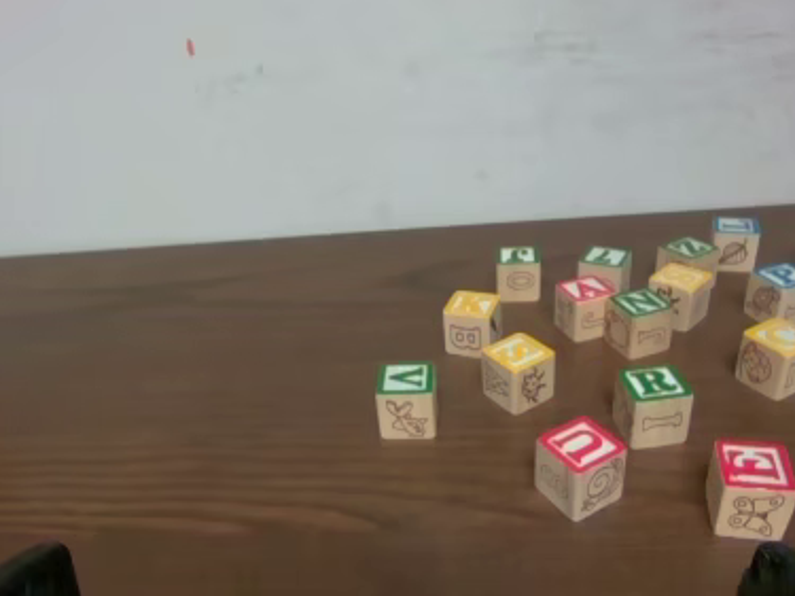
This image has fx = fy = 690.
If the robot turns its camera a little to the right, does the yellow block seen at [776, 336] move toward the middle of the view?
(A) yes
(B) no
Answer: A
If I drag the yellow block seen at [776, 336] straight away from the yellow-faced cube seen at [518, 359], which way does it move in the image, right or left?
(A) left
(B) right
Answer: B
